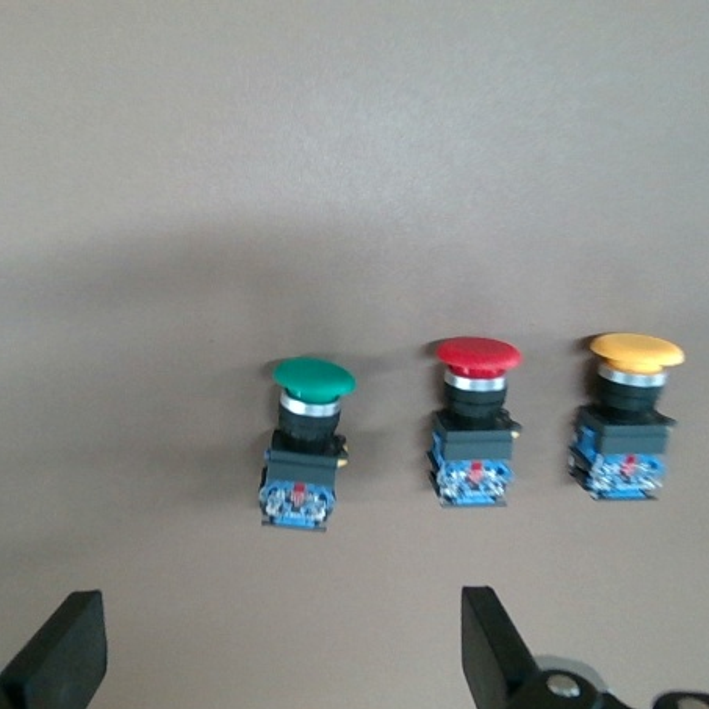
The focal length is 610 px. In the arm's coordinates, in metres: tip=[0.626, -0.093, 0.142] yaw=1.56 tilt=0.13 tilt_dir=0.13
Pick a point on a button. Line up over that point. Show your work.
Button: at (310, 448)
Going straight down, the gripper lands at: (291, 443)
Error right in the picture ~ 0.009 m
Error up in the picture ~ -0.003 m
Picture right, in the arm's axes = (cos(yaw), sin(yaw)) = (cos(1.56), sin(1.56)) = (0.011, 1.000)
Picture up, in the arm's axes = (-sin(yaw), cos(yaw)) = (-1.000, 0.011)
Move = error right * picture right + error up * picture up = 0.009 * (0.011, 1.000) + (-0.003) * (-1.000, 0.011) = (0.003, 0.009) m
Target = tip + move = (0.626, -0.093) + (0.003, 0.009) = (0.629, -0.084) m
Distance to move = sqrt(0.003**2 + 0.009**2) = 0.009 m
Lined up already (within 0.02 m)? 0.009 < 0.02, so yes
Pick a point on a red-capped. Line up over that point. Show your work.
Red-capped: at (475, 424)
Going straight down, the gripper lands at: (291, 443)
Error right in the picture ~ 0.086 m
Error up in the picture ~ 0.006 m
Picture right, in the arm's axes = (cos(yaw), sin(yaw)) = (cos(1.56), sin(1.56)) = (0.011, 1.000)
Picture up, in the arm's axes = (-sin(yaw), cos(yaw)) = (-1.000, 0.011)
Move = error right * picture right + error up * picture up = 0.086 * (0.011, 1.000) + 0.006 * (-1.000, 0.011) = (-0.005, 0.086) m
Target = tip + move = (0.626, -0.093) + (-0.005, 0.086) = (0.621, -0.007) m
Distance to move = sqrt((-0.005)**2 + 0.086**2) = 0.086 m
Lined up already (within 0.02 m)? 0.086 >= 0.02, so no
